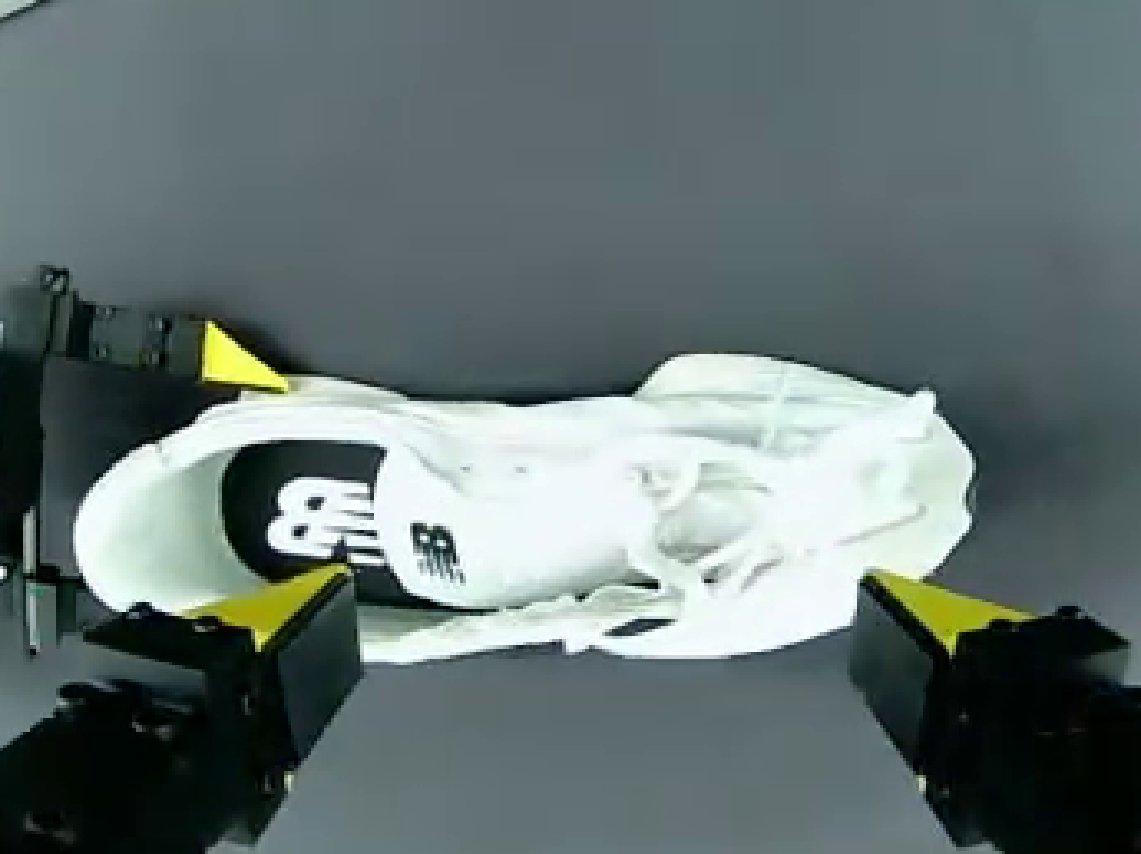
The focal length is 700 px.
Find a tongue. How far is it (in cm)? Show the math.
Location: (540, 537)
Edges: (374, 522), (624, 549)
Size in pixels = sqrt((624 - 374)^2 + (549 - 522)^2) = 251 px
Real size: about 7.1 cm
Distance = focal length * real size / size in pixels = 700 * 7.1 / 251 = 19.8 cm
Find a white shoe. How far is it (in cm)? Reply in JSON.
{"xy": [702, 514], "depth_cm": 19.7}
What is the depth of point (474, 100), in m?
0.262
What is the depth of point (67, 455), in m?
0.254
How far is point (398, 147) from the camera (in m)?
0.261
